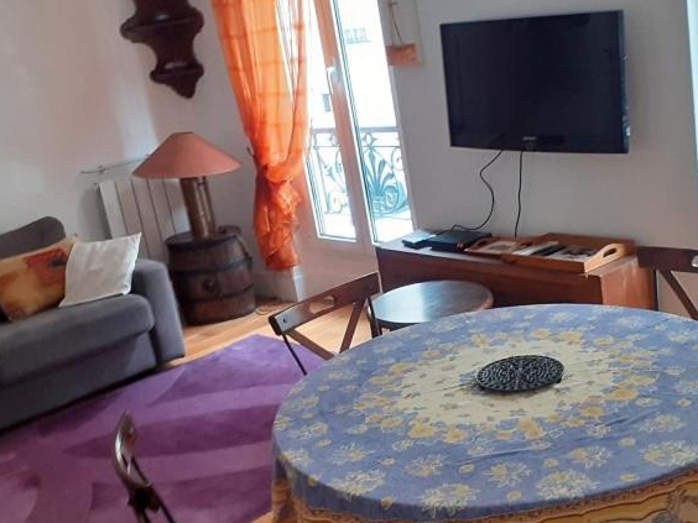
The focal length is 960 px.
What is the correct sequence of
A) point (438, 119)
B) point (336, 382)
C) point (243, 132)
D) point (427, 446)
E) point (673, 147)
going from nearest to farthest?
point (427, 446) → point (336, 382) → point (673, 147) → point (438, 119) → point (243, 132)

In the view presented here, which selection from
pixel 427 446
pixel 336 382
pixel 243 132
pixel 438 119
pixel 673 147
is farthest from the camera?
pixel 243 132

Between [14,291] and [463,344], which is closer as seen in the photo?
[463,344]

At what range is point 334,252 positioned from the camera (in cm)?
565

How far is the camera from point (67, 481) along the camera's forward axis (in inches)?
153

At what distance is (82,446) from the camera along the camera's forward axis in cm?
419

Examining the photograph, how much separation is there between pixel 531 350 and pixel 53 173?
386 cm

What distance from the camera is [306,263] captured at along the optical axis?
19.3 ft

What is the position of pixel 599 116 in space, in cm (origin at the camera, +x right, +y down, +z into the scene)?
(98, -56, 373)

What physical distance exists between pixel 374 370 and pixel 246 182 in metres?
3.72

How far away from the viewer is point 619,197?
3.88m

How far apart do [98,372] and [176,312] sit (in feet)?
1.72

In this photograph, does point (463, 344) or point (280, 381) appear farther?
point (280, 381)

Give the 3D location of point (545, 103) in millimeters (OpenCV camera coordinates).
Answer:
(796, -641, 3888)

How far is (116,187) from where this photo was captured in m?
5.72

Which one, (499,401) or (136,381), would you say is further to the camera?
(136,381)

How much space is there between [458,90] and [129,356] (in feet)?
6.80

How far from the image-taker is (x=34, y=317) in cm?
472

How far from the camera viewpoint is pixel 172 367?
4988 mm

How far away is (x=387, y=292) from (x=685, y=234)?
4.18ft

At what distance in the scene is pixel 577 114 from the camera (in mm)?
3806

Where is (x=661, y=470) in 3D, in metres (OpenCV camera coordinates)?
(0.58, 0.39, 1.74)

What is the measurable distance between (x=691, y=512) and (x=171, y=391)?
3.24m
